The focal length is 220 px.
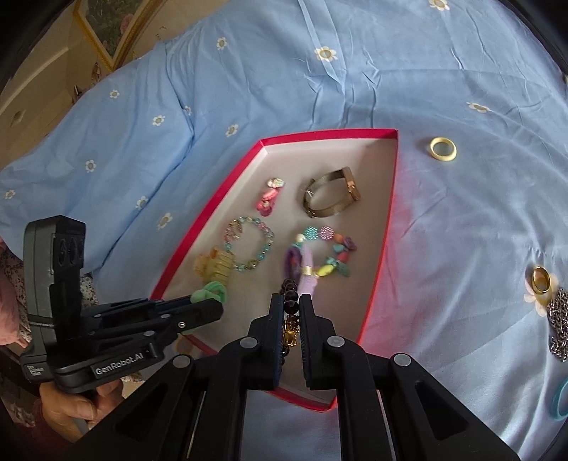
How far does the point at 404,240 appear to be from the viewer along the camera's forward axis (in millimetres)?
160

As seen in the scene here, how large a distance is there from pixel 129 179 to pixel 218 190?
503mm

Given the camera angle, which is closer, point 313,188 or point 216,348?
point 216,348

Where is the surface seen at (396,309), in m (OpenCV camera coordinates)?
(0.073, 0.045, 0.131)

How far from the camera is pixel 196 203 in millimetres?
383

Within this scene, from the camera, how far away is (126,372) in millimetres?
75

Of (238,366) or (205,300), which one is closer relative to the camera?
(238,366)

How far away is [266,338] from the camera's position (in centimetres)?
8.4

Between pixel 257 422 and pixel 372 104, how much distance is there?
0.461 metres

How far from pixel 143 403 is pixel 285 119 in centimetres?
51.7

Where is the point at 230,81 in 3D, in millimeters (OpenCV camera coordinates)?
(-167, -465, 484)

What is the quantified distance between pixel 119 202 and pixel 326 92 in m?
0.635

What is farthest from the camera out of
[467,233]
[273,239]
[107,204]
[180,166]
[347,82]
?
[180,166]

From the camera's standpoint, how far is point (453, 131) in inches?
7.61

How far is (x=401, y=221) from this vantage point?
17.3 cm

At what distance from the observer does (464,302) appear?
106 millimetres

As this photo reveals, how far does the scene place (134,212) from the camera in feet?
1.750

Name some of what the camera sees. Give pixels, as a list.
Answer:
- gold ring (541,279)
- dark bead bracelet (290,304)
- pale yellow ring (443,149)
- blue band (556,400)
- red-rimmed box (384,227)
- silver chain (558,326)
